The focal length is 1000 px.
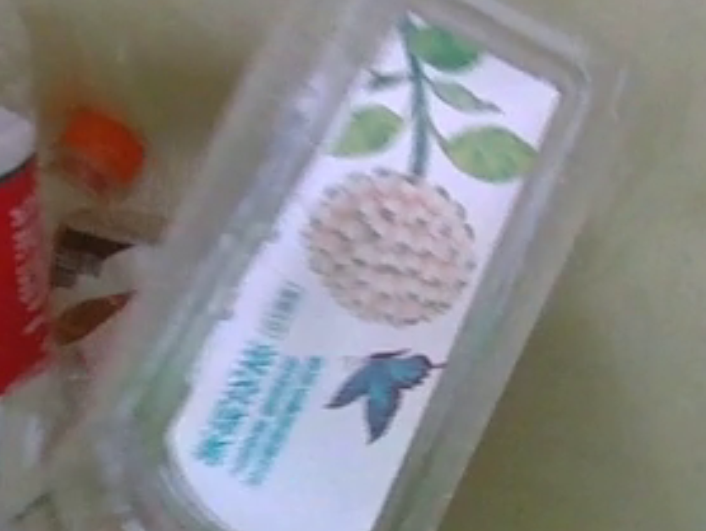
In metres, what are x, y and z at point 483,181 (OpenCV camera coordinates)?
(0.019, -0.012, 0.143)

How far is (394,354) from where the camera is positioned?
0.467 feet

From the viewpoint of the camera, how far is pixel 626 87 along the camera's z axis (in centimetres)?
16.8

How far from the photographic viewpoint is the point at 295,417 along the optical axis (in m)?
0.143

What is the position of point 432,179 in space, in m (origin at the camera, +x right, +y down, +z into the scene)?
(0.011, -0.013, 0.143)

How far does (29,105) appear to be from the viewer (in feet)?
0.738

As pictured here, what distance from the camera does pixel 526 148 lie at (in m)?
0.144

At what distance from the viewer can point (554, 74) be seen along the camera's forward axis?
14.6 centimetres

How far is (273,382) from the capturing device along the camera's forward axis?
143mm

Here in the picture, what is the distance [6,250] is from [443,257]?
0.118m

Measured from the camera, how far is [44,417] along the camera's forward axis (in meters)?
0.230

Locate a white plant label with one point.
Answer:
[354,280]

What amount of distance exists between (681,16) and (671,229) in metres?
0.040
